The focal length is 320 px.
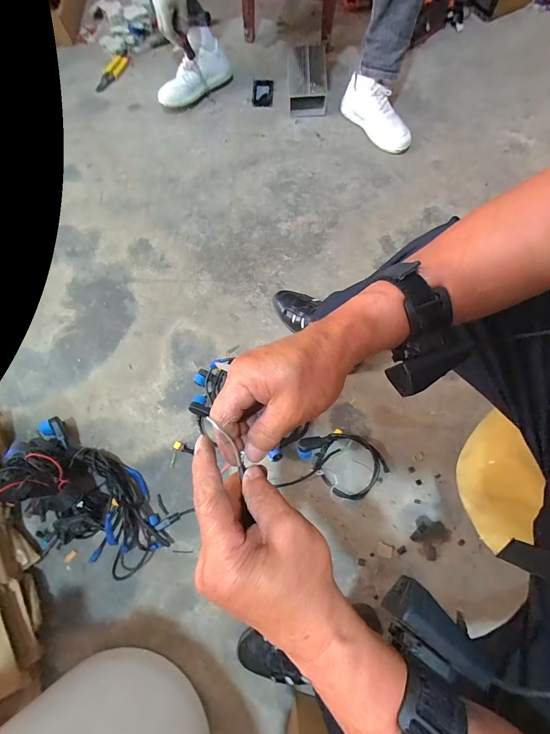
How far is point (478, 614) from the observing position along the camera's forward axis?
643 millimetres

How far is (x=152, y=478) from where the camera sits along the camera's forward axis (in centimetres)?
71.3

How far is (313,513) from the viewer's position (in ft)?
2.268

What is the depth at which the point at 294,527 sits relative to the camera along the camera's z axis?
0.207 m

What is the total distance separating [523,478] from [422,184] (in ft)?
2.597

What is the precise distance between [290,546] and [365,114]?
1.129m

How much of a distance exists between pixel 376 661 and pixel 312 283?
75.2 centimetres

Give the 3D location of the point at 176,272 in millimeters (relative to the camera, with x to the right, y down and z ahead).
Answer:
(-260, -251, 854)

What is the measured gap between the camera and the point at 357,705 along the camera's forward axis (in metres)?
0.182

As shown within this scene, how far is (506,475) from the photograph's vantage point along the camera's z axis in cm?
46.9

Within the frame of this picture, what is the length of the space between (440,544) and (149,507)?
0.620m

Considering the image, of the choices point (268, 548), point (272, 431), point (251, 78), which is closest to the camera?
point (268, 548)

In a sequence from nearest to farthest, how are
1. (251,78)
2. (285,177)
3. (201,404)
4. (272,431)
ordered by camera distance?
1. (272,431)
2. (201,404)
3. (285,177)
4. (251,78)

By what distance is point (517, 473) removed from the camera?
463 mm

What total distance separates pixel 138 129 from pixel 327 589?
4.153ft

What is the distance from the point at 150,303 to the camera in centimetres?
82.9

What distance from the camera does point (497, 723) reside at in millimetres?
202

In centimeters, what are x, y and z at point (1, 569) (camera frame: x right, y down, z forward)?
(-50.7, 37.6, 59.9)

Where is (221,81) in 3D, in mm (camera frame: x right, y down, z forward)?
(-168, -889, 1006)

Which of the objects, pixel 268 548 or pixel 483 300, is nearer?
pixel 268 548

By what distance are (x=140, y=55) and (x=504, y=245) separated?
1404 millimetres

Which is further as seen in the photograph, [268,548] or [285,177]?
[285,177]

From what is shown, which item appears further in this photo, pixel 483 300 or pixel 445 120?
pixel 445 120
